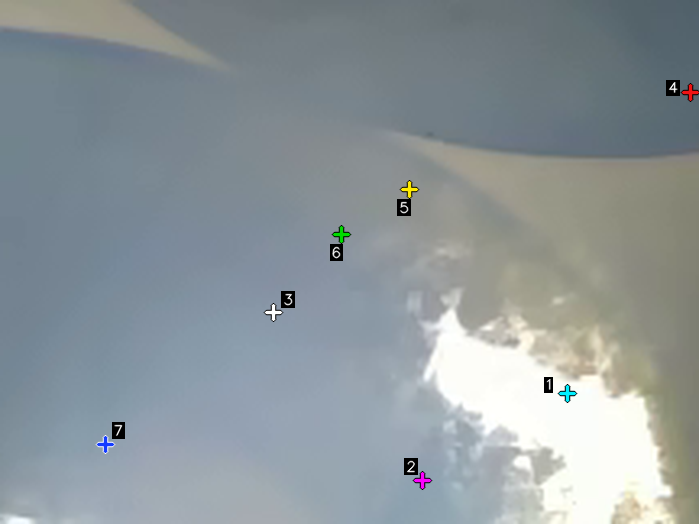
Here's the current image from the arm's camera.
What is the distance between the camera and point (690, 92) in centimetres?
6.1 cm.
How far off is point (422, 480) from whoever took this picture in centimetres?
8.1 cm.
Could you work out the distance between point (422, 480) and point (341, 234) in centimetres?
2.4 cm.
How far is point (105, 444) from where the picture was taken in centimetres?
7.9 cm.
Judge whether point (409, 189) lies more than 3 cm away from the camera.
Yes.
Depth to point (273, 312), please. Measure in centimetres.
7.1 cm.
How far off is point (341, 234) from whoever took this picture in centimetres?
6.8 cm.
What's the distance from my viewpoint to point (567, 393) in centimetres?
7.5 cm.
